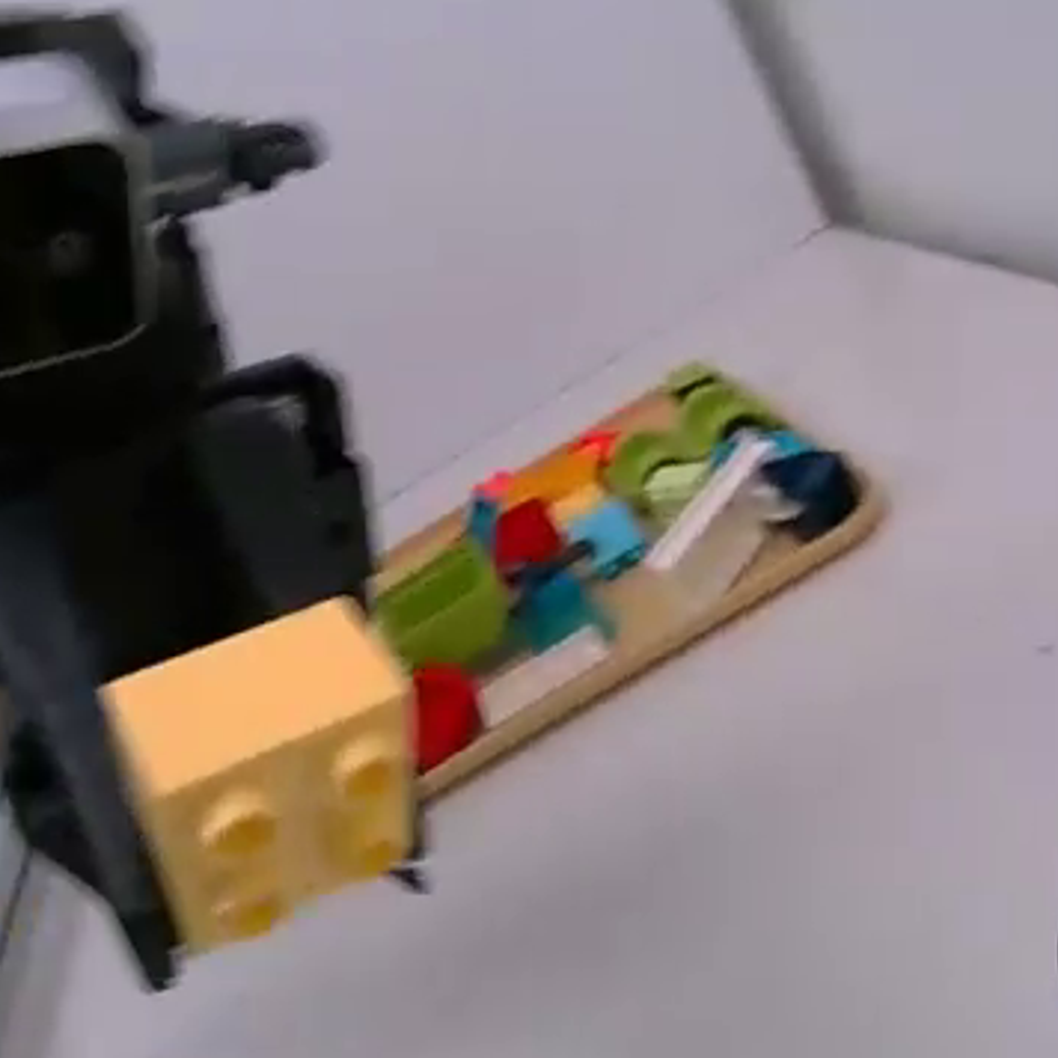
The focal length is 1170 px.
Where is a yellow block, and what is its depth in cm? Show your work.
Location: (263, 741)
Edge pixels: (142, 822), (410, 724)
Span in pixels = sqrt((410 - 142)^2 + (822 - 724)^2) = 285 px
Physical span ≈ 3.2 cm
Distance = focal length * physical span / span in pixels = 1170 * 3.2 / 285 = 13.1 cm
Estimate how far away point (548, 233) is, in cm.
85.8
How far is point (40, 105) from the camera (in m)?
0.17
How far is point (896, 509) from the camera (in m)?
0.54
